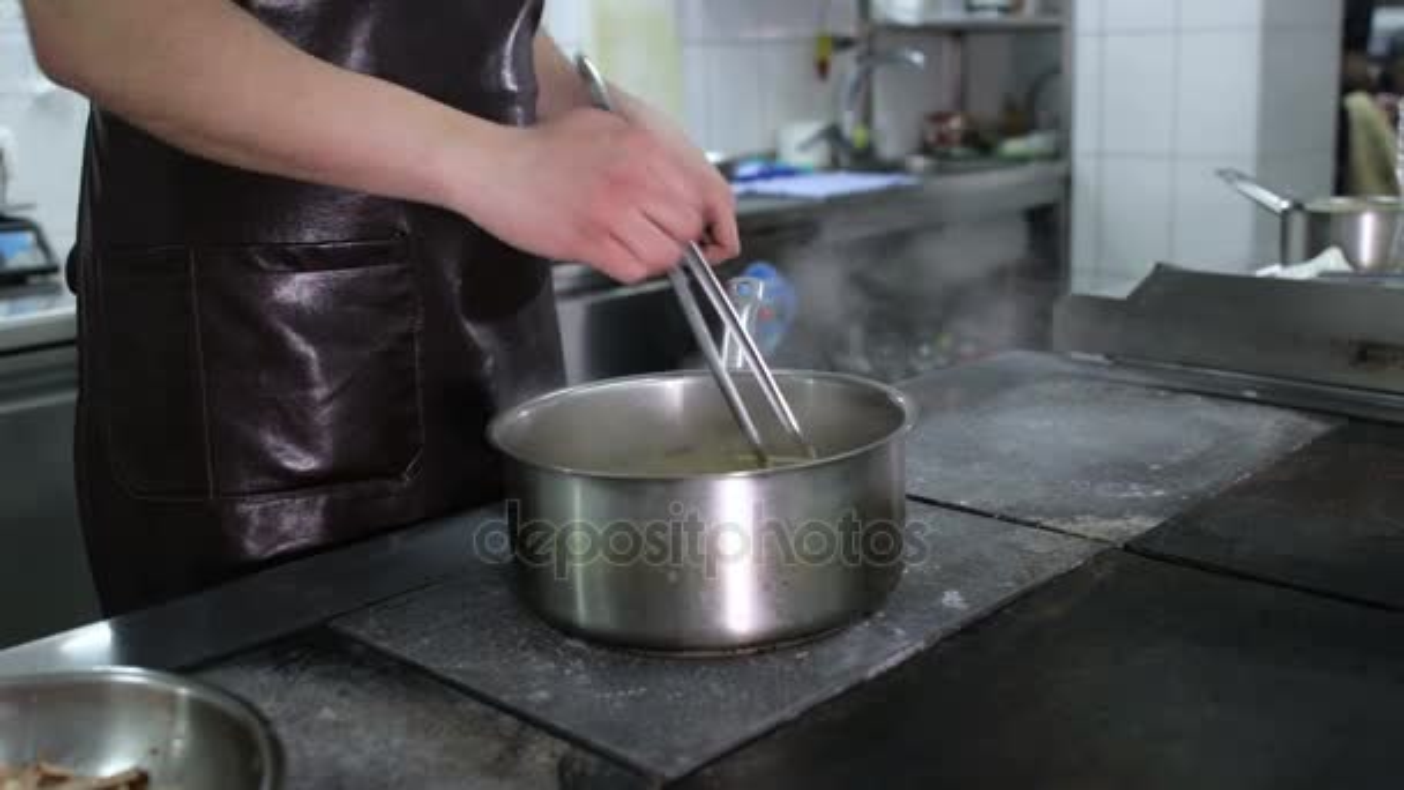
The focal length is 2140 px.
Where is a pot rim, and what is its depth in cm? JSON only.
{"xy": [673, 375], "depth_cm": 140.1}
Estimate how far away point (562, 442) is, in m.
1.38
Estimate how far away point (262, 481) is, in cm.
152.8
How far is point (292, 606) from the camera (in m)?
1.32
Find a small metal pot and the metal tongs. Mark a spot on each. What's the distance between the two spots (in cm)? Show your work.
Small metal pot: pixel (703, 516), depth ~ 117.4 cm
Metal tongs: pixel (723, 310), depth ~ 129.7 cm
Gap in the image plane ~ 11.8 cm
Depth gap = 129.7 - 117.4 = 12.3 cm
Straight-line distance = sqrt(gap in the image plane**2 + depth gap**2) = sqrt(11.8**2 + 12.3**2) = 17.0 cm
